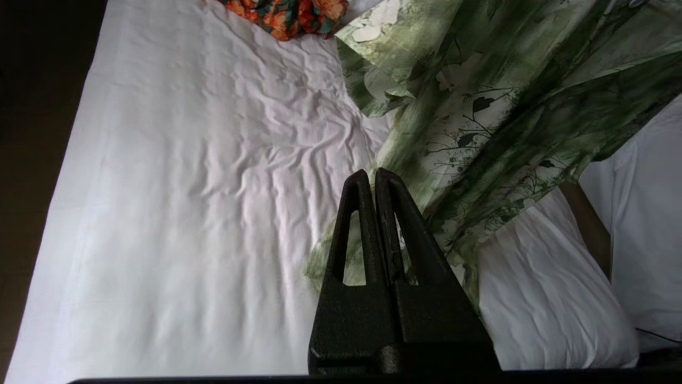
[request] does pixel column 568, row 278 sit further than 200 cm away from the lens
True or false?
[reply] False.
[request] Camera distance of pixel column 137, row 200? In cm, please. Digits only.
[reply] 58.1
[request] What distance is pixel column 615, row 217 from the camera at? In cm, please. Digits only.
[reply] 129.4
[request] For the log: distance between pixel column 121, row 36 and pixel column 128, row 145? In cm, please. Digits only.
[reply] 31.7
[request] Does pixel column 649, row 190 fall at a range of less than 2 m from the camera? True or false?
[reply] True.
